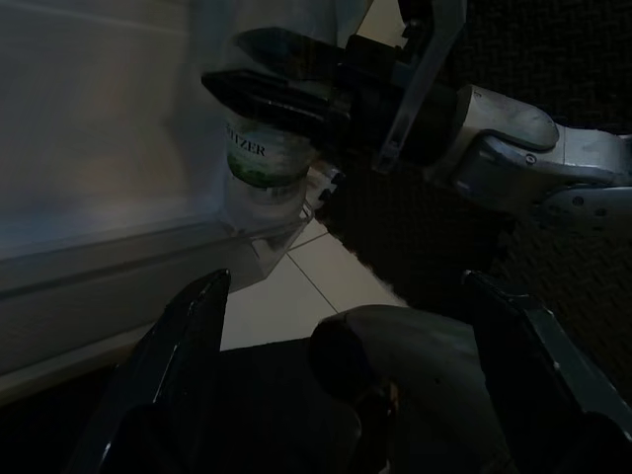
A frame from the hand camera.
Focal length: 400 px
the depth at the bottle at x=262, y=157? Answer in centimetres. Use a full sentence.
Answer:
The picture puts the bottle at x=262, y=157 at a depth of 26.2 cm.
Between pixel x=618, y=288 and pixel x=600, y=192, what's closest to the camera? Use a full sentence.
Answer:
In the comparison between pixel x=618, y=288 and pixel x=600, y=192, the closer to the camera is pixel x=600, y=192.
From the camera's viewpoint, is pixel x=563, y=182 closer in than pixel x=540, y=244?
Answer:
Yes
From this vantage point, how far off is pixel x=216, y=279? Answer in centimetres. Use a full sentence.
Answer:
From the lens, pixel x=216, y=279 is about 10.4 cm away.
